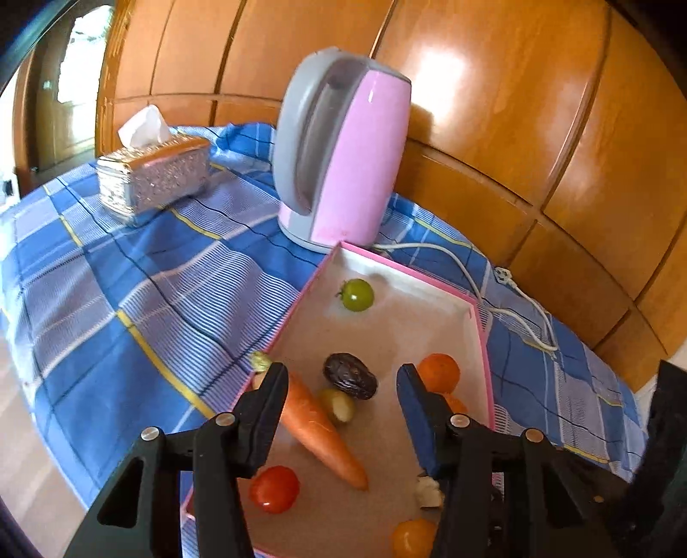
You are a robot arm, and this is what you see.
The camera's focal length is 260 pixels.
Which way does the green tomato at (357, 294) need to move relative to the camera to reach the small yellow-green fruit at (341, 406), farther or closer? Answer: closer
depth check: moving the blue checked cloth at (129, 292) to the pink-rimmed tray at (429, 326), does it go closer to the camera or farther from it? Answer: farther
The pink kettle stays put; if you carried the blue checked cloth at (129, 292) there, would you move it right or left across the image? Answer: right
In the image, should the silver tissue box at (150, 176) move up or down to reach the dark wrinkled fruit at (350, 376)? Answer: down
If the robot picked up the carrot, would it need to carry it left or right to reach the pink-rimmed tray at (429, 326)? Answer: right
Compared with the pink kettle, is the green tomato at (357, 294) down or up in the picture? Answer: down
